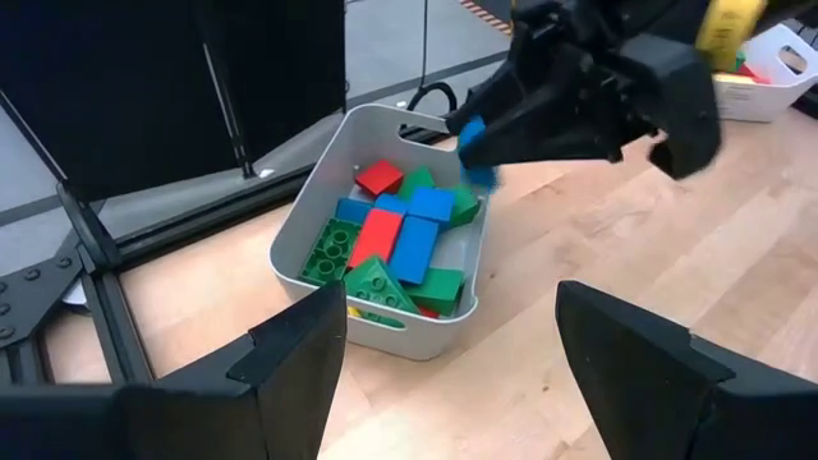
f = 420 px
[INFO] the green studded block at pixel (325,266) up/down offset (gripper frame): Down 3 in.
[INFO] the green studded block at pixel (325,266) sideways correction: Left 3 in.
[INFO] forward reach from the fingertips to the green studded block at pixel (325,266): 8 in.
